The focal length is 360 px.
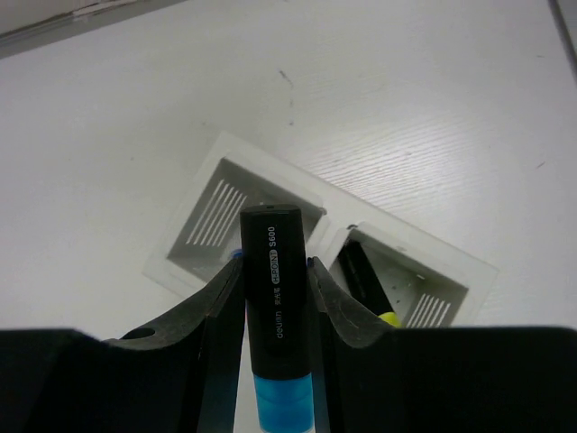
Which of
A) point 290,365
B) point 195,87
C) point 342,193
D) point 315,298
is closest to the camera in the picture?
point 315,298

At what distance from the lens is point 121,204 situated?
1.231 ft

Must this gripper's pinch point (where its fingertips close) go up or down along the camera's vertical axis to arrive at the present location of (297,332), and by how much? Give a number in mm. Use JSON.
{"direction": "down", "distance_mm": 27}

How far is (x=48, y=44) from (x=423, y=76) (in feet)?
1.39

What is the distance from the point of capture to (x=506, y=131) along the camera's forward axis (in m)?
0.33

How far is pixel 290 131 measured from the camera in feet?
1.18

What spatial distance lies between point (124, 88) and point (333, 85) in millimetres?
229

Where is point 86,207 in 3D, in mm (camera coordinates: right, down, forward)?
(-219, -12, 380)

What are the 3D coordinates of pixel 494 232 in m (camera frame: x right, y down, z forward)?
(0.185, 0.012, 0.321)

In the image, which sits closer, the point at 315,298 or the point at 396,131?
the point at 315,298

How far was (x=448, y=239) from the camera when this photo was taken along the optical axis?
0.33 m

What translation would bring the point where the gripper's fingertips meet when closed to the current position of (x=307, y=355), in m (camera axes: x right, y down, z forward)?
(0.013, 0.039, 0.001)

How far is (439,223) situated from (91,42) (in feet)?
1.40

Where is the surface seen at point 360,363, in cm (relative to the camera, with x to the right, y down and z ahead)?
(0.9, 1.8, 4.5)

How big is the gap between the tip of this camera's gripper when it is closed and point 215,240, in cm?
15.5

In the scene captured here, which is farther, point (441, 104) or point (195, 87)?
point (195, 87)

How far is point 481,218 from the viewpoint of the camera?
0.32 m

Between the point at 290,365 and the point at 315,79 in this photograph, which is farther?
the point at 315,79

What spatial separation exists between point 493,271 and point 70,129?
16.90 inches

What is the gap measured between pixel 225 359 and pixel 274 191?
15.1 cm

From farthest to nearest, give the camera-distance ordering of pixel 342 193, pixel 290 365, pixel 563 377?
pixel 342 193
pixel 290 365
pixel 563 377

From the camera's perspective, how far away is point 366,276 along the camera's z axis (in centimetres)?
28.0

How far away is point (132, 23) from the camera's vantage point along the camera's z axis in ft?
1.31

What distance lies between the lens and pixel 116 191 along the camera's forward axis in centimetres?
37.7

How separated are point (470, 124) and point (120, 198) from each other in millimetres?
359

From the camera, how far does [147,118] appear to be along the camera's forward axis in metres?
0.38

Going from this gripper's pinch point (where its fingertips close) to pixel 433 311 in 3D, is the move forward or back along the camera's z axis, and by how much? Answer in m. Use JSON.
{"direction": "forward", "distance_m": 0.089}
